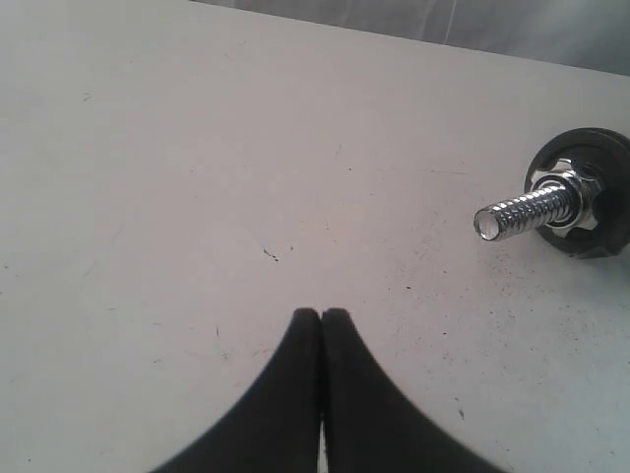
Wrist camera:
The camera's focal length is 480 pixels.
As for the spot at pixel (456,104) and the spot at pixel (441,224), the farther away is the spot at pixel (456,104).
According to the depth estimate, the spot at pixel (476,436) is 9.4 inches from the camera.
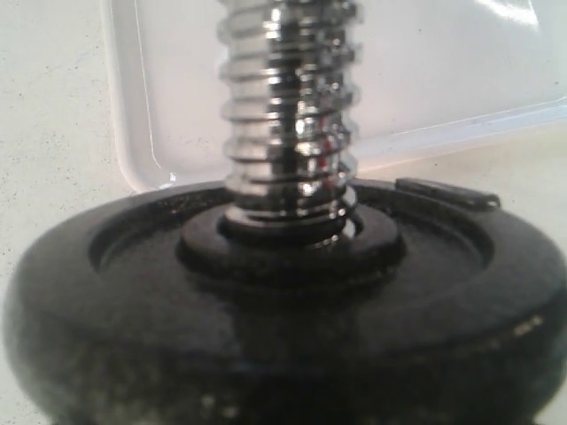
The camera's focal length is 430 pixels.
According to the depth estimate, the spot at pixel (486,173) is 8.9 inches from the camera.
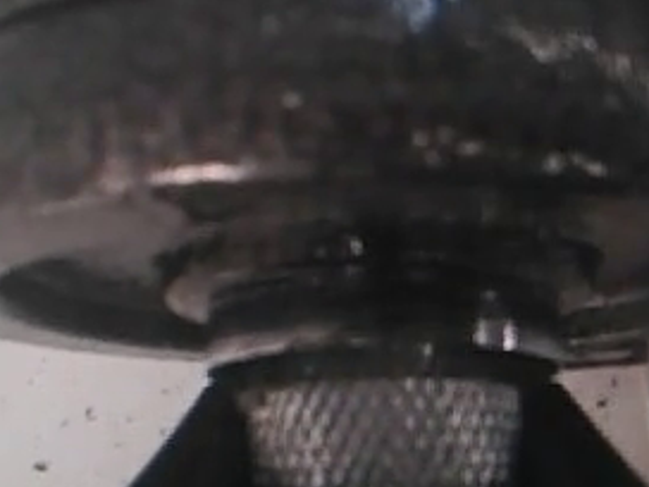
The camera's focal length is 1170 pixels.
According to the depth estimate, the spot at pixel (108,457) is 6.6 inches from the camera.
